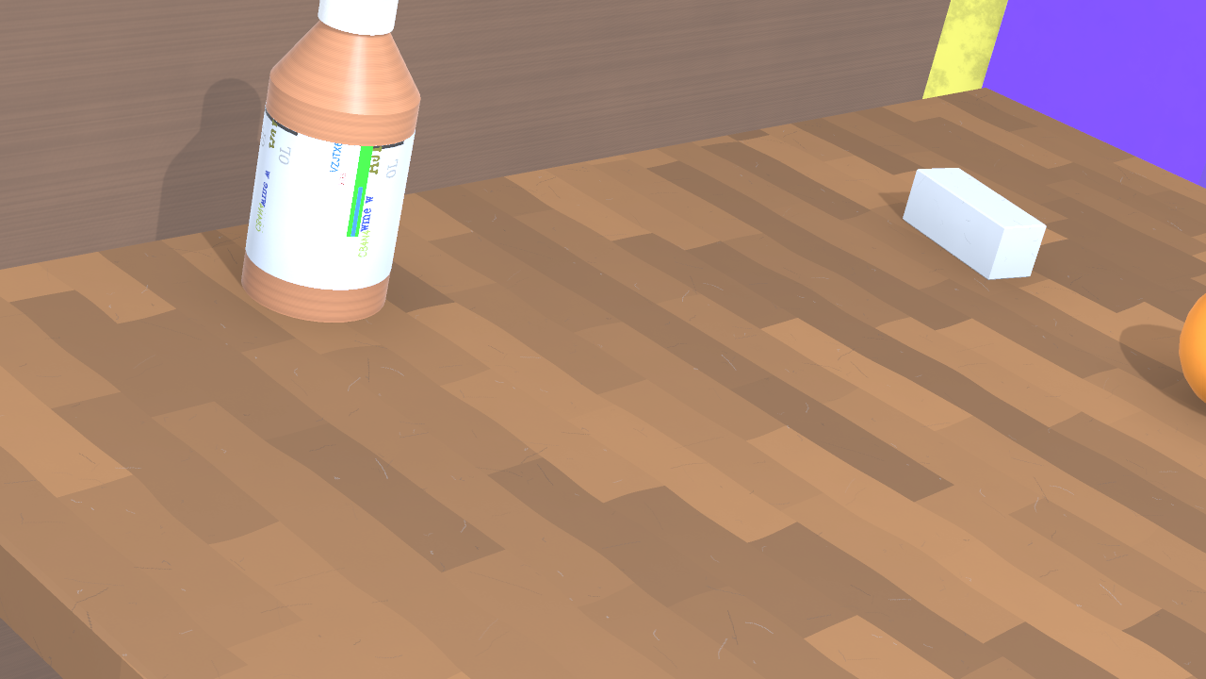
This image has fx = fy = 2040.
Work out how far the box located at (x=974, y=223) is from the camera's viewpoint. Round it.
1.02 metres
Checking: how far is the bottle located at (x=332, y=168) from my camera right now? Round it.
0.80 metres
Say the depth of pixel (x=382, y=126). Round it.
0.80 metres
Pixel (x=924, y=219) or pixel (x=707, y=404), farther from camera?
Pixel (x=924, y=219)
What's the length of the vector from the bottle located at (x=332, y=168) to the box located at (x=974, y=223)? Round it.
0.37 metres
what is distance of pixel (x=966, y=372) to the camera
Round it.
0.91 metres
